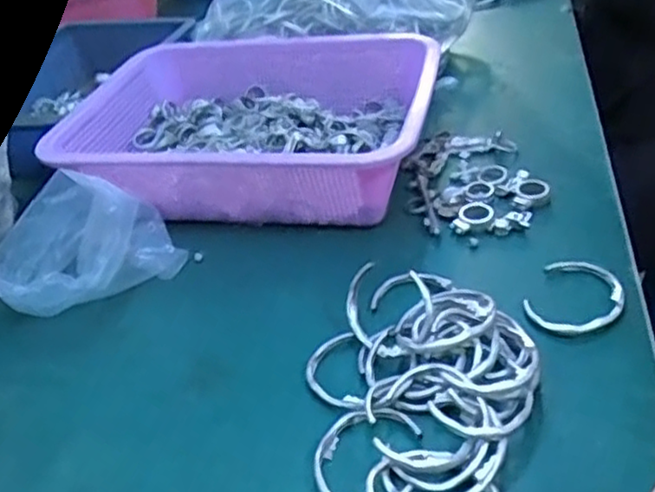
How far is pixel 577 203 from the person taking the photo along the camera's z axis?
527 mm

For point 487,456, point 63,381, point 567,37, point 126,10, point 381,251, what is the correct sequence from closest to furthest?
point 487,456
point 63,381
point 381,251
point 567,37
point 126,10

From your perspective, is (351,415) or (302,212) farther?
(302,212)

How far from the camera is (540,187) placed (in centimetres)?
53.5

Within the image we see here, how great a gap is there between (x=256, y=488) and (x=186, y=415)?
7.2 cm

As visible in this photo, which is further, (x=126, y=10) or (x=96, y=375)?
(x=126, y=10)

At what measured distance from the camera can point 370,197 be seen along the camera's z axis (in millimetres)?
503

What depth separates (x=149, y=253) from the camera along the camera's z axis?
52.0 cm

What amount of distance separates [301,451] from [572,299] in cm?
19.7

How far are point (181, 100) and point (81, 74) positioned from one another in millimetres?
206

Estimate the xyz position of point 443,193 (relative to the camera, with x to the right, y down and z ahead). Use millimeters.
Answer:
(93, -42, 554)

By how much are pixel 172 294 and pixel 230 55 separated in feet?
0.895

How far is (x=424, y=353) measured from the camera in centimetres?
39.5

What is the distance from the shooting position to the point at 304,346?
44.9 cm

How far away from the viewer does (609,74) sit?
823 millimetres

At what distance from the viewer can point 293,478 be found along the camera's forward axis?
1.216 feet

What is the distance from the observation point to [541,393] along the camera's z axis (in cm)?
39.3

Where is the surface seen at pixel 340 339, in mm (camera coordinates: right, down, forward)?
(8, 59, 435)

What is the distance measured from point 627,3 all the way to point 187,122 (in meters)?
0.672

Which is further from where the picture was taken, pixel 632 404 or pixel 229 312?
pixel 229 312

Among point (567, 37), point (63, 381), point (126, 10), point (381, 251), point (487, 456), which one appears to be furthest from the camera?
point (126, 10)

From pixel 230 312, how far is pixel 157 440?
11.6 centimetres

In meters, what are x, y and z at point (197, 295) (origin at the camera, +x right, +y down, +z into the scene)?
(-0.096, 0.037, 0.510)
